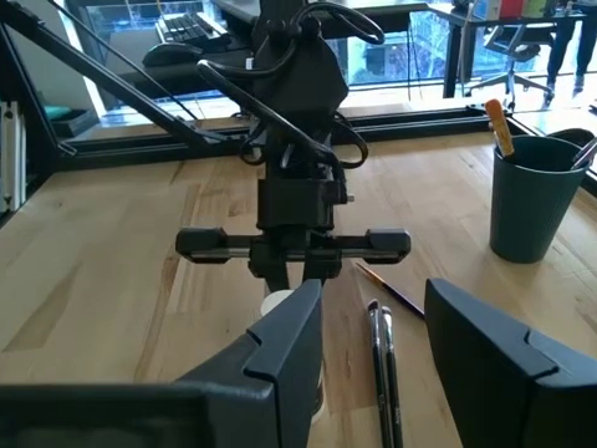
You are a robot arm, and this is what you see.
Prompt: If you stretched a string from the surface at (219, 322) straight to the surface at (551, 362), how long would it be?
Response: Just about 0.324 m.

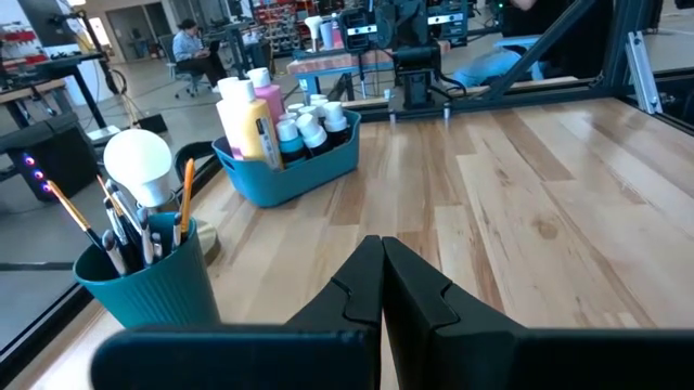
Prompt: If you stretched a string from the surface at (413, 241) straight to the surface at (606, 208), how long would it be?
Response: Just about 0.211 m.

